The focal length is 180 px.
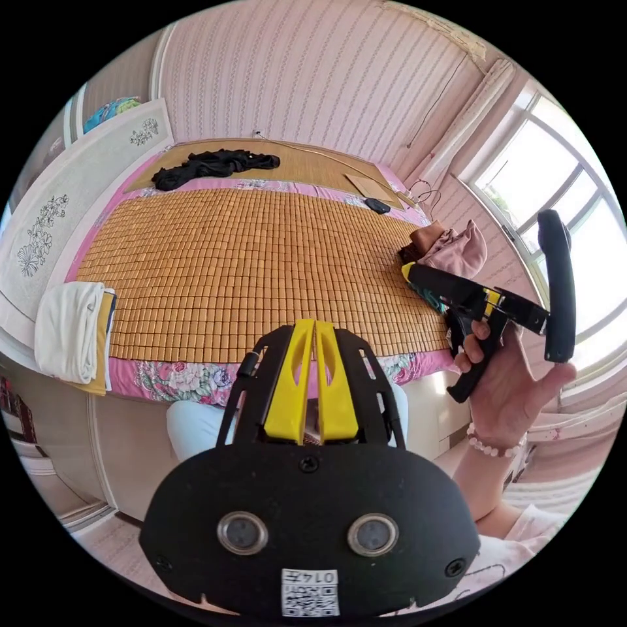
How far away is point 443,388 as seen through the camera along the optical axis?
149.7 cm

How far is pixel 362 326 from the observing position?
2.454 ft

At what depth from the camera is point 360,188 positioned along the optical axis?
4.217 ft

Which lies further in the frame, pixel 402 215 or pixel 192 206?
pixel 402 215

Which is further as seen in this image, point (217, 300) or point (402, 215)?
point (402, 215)

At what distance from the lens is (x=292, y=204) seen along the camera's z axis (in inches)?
37.95

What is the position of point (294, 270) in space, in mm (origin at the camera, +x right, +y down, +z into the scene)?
(-88, -214, 776)

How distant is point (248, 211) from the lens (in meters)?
0.852

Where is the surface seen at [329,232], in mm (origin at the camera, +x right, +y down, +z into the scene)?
(77, -471, 934)

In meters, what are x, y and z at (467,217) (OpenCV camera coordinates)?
(1.793, -1.194, 1.507)

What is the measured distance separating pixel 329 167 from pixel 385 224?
2.735 feet

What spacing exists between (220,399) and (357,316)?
2.014 ft

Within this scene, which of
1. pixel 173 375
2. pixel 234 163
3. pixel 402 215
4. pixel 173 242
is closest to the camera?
pixel 173 375

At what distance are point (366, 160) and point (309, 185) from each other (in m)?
1.454

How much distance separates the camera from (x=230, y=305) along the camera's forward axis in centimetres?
63.5

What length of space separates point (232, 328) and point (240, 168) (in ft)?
4.003

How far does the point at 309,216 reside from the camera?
0.950 meters

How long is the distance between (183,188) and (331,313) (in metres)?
1.239

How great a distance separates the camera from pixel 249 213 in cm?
84.7

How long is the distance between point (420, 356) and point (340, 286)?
49.8 cm

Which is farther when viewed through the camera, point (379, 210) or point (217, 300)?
point (379, 210)

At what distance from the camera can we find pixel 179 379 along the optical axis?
1.627 feet

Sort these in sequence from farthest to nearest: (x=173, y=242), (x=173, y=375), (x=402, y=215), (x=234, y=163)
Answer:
1. (x=402, y=215)
2. (x=234, y=163)
3. (x=173, y=242)
4. (x=173, y=375)
